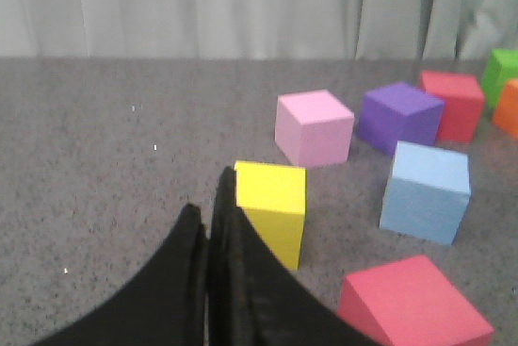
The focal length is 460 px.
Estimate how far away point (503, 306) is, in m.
0.346
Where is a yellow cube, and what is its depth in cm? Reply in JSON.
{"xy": [269, 189], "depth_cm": 36.7}
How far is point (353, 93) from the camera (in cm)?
65.1
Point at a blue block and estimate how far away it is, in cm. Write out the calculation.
Position in the image: (427, 196)
Edges: (416, 236), (439, 149)
Size in pixels = sqrt((439 - 416)**2 + (236 - 149)**2) = 90 px
Physical size ~ 8.0 cm
Distance from the camera = focal length * physical size / size in pixels = 460 * 8.0 / 90 = 40.9 cm
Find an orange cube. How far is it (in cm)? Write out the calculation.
Position in the image: (504, 111)
Edges: (505, 85), (505, 130)
Size in pixels = 130 - 85 = 45 px
Physical size ~ 5.4 cm
Distance from the camera = focal length * physical size / size in pixels = 460 * 5.4 / 45 = 55.2 cm
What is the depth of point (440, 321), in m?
0.268
